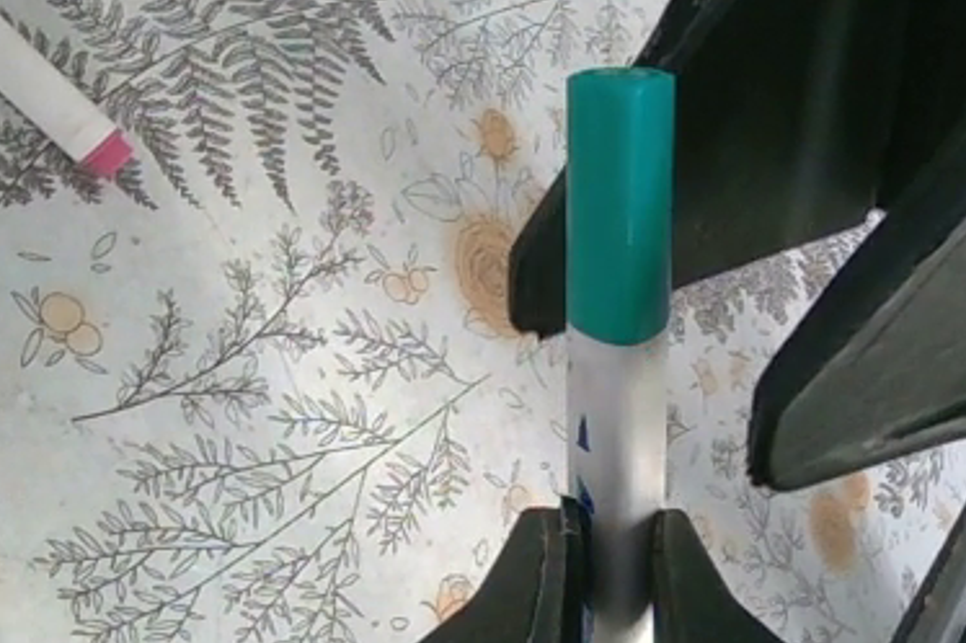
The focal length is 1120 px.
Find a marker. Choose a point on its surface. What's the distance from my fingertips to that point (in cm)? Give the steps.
Where the fingertips would meet: at (614, 521), depth ≈ 14.9 cm
Marker: at (621, 112), depth ≈ 12.1 cm
Forward = object depth − fingertip depth = 12.1 − 14.9 = -2.8 cm
Right of the fingertips ≈ 0.1 cm
Down from the fingertips ≈ -4.8 cm
Distance = √(forward² + right² + down²) = √((-2.8)² + 0.1² + (-4.8)²) = 5.6 cm
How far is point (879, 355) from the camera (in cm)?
12.0
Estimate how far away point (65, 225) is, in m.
0.260
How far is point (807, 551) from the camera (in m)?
0.494
